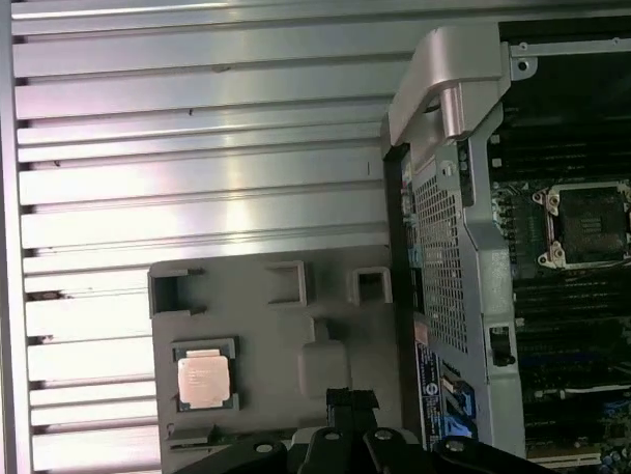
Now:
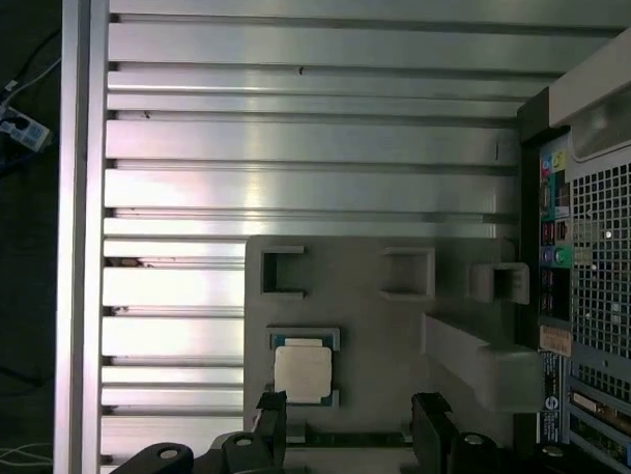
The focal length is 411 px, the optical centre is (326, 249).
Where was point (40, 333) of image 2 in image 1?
hidden
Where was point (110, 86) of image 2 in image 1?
[20, 142]
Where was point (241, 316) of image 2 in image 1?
[151, 335]
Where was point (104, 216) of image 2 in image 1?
[23, 256]
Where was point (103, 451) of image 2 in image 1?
[36, 468]
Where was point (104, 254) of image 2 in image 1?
[25, 291]
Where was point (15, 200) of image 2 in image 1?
out of view
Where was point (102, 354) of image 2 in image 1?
[29, 380]
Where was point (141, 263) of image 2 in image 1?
[61, 296]
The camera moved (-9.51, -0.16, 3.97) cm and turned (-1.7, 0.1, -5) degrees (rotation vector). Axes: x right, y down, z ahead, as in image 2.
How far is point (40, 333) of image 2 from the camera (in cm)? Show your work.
Match in image 1: hidden, so can't triangulate
Depth ≈ 112.2 cm
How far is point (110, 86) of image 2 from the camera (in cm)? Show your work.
Match in image 1: (20, 142)
Lens distortion: small
Corrected for the turn = (20, 142) rotated by (1.7, -0.1, 5) degrees = (27, 102)
Parallax in x = 27 − 110 = -83 px
Pixels from centre = 27 − 326 = -299 px
Depth = (focal length × move right − pixels from centre × move ahead) ÷ parallax = (411 × (-9.51) − (-299) × 3.97) ÷ (-83) = (-3908.61 − (-1187.03)) ÷ (-83) = -2721.58 ÷ (-83) = 32.8 cm
